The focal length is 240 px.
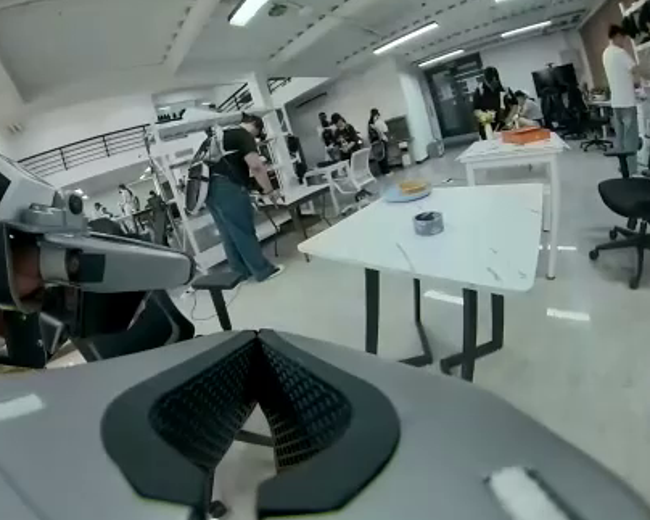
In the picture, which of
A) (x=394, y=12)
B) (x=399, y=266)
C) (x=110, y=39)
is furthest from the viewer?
(x=394, y=12)

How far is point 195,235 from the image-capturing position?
2598mm

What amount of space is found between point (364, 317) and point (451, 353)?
56.4 centimetres

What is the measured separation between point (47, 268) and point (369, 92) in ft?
20.968

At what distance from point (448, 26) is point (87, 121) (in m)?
9.892

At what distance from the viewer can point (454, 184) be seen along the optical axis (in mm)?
3609

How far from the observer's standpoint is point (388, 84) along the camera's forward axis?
485.9 cm

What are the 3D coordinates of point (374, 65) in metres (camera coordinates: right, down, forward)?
(1.410, -4.425, 4.696)

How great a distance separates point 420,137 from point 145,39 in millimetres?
6019

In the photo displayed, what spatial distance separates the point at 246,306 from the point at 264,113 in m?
2.922

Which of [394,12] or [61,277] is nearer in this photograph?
[61,277]

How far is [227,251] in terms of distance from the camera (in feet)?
7.544

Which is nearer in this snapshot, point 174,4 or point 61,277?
point 61,277

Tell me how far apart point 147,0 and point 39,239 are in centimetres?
268.6

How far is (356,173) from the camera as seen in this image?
10.566ft

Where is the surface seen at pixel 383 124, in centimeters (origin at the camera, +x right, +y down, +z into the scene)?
(146.1, -297.5, 507.2)

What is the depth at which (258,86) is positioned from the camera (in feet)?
10.523

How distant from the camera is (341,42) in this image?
11.259ft

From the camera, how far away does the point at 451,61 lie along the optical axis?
184.63 inches

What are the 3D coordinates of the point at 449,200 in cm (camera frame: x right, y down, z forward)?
(50.2, -21.7, 93.9)

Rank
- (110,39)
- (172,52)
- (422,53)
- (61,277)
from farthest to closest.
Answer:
1. (422,53)
2. (172,52)
3. (110,39)
4. (61,277)

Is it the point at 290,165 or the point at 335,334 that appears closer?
the point at 335,334

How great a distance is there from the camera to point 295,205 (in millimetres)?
2225
